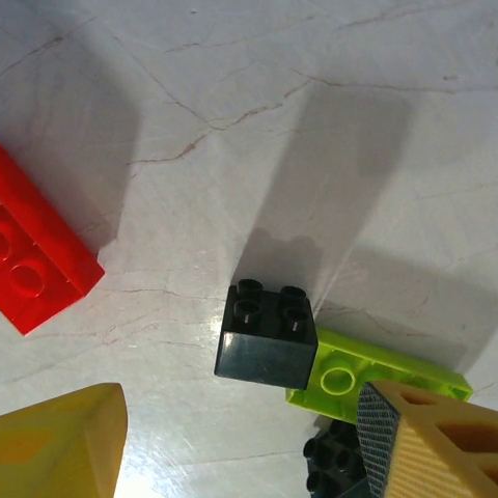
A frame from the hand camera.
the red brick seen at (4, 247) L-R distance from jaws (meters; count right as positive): -0.080
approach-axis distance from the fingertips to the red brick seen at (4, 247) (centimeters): 5.5
